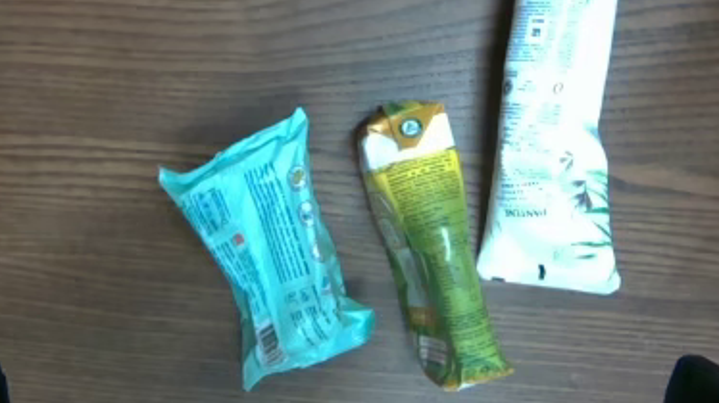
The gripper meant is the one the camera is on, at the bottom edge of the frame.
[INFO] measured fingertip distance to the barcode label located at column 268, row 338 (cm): 23
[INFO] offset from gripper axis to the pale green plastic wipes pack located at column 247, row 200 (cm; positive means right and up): -4, -8
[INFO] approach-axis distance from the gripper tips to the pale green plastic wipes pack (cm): 21
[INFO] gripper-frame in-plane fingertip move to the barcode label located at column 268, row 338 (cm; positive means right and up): -3, -14
